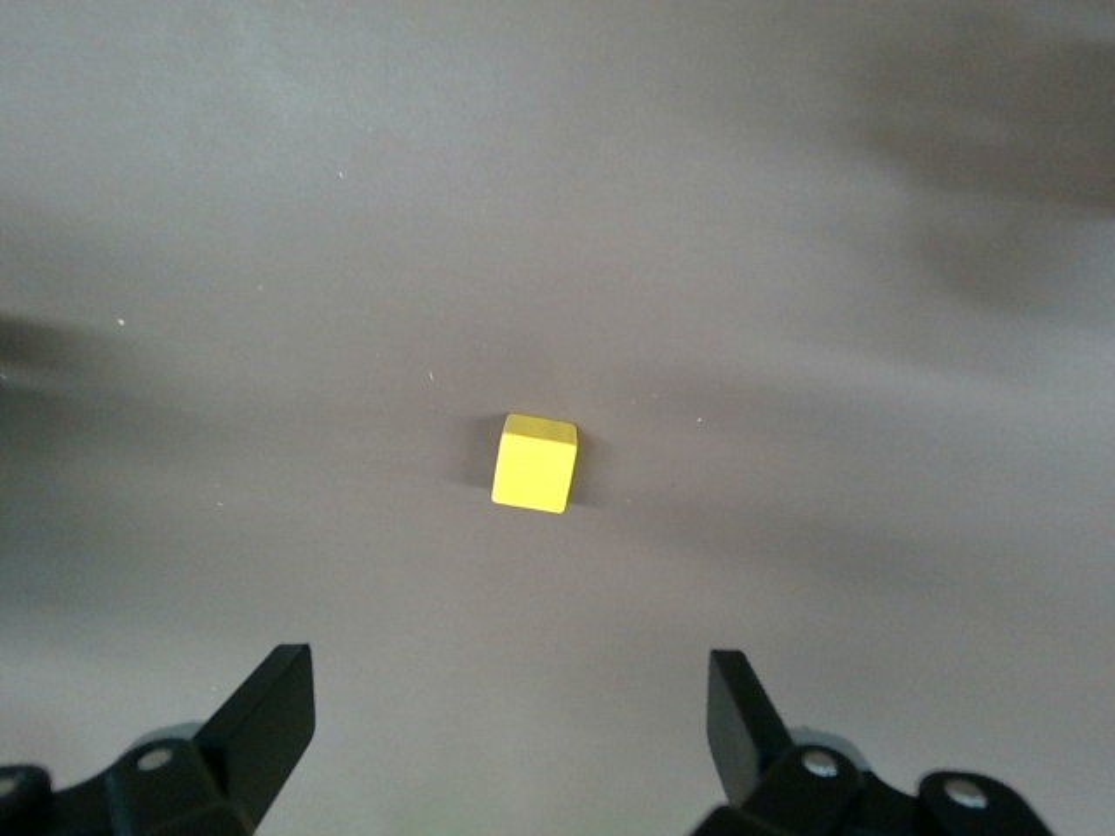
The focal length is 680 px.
For a two-finger grasp, how wide is the yellow block?
A) 2.0 inches B) 1.2 inches
Answer:
A) 2.0 inches
Tell me how far into the scene the yellow block sits, measured from the camera.
A) 17.4 inches B) 32.6 inches
Answer:
A) 17.4 inches
